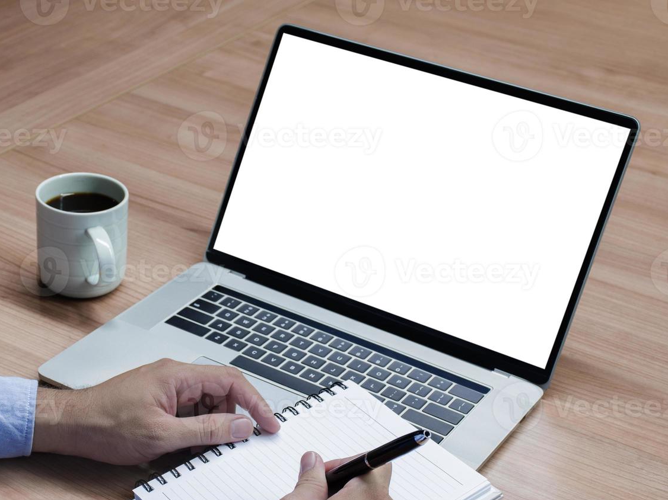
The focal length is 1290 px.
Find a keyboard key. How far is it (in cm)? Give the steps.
Location: (276, 375)
Edges: (232, 359), (318, 391)
Size in pixels = √((318 − 232)² + (391 − 359)²) = 92 px
Actual size ≈ 6.6 cm
Depth = focal length × actual size / size in pixels = 1290 × 6.6 / 92 = 92.5 cm
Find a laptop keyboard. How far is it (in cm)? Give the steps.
Location: (327, 359)
Edges: (180, 310), (471, 409)
Size in pixels = √((471 − 180)² + (409 − 310)²) = 307 px
Actual size ≈ 22.3 cm
Depth = focal length × actual size / size in pixels = 1290 × 22.3 / 307 = 93.7 cm
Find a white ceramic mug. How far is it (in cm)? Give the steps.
Location: (82, 237)
Edges: (80, 298), (83, 173)
Size in pixels = √((83 − 80)² + (298 − 173)²) = 125 px
Actual size ≈ 9.5 cm
Depth = focal length × actual size / size in pixels = 1290 × 9.5 / 125 = 98.0 cm
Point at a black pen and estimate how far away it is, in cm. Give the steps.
Location: (375, 459)
Edges: (328, 482), (430, 432)
Size in pixels = √((430 − 328)² + (482 − 432)²) = 114 px
Actual size ≈ 7.0 cm
Depth = focal length × actual size / size in pixels = 1290 × 7.0 / 114 = 79.2 cm
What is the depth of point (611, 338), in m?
1.004
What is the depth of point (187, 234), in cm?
109.5
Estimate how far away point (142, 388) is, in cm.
85.6
